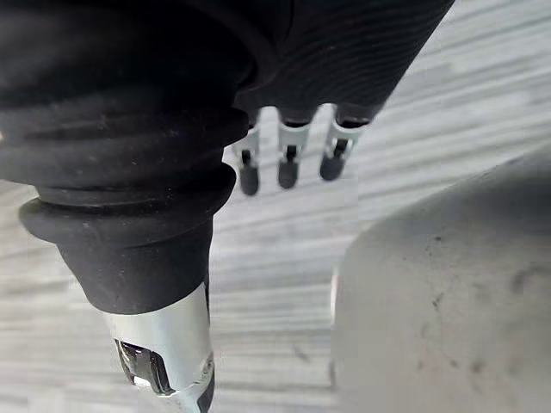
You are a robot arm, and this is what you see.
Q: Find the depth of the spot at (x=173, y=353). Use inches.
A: Around 3.1 in.
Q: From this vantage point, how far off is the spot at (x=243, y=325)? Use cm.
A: The depth is 52.0 cm.
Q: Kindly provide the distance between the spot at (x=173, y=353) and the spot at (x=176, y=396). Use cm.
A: Roughly 2.3 cm.
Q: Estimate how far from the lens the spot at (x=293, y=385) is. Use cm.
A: About 46.8 cm from the camera.
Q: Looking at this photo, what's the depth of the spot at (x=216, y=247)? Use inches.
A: 22.4 in.
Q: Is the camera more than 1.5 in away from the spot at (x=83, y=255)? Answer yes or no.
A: yes
